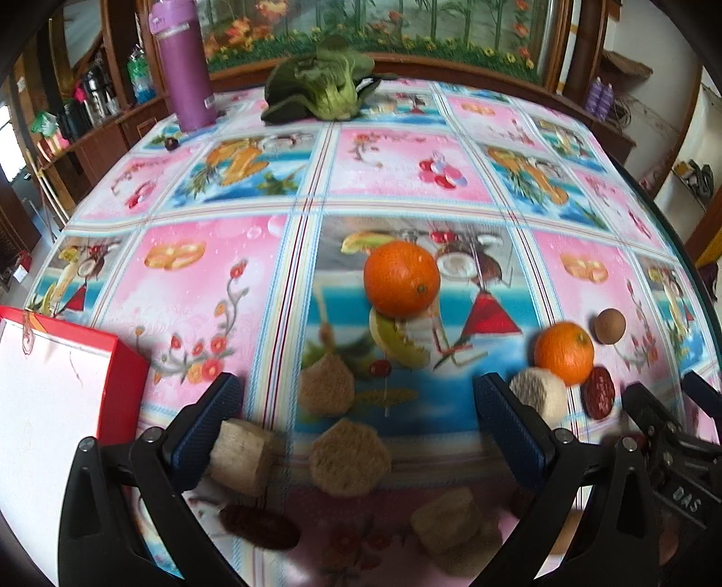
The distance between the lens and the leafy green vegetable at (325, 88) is 224 millimeters.
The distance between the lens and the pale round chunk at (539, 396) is 85 millimeters.
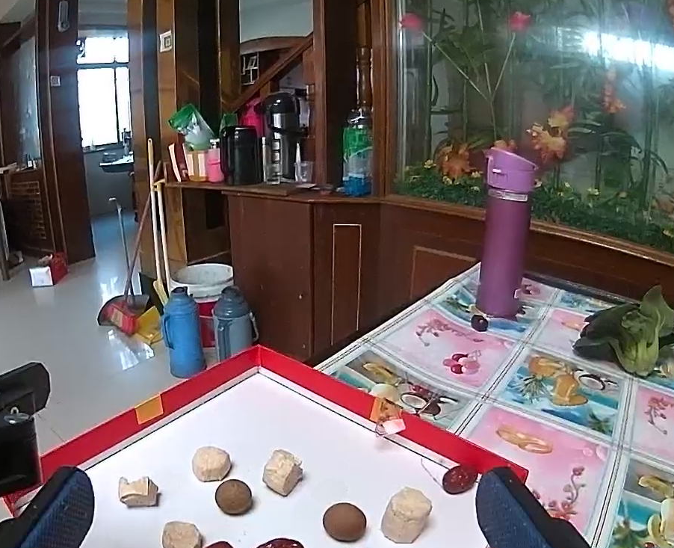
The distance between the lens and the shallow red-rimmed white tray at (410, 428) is 333 millimeters.
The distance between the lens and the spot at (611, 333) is 470 millimeters.
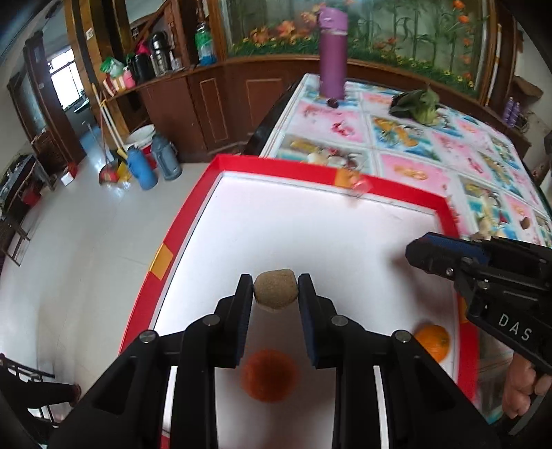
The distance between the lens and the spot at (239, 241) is 179 millimeters.
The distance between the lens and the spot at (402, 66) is 810 millimeters.
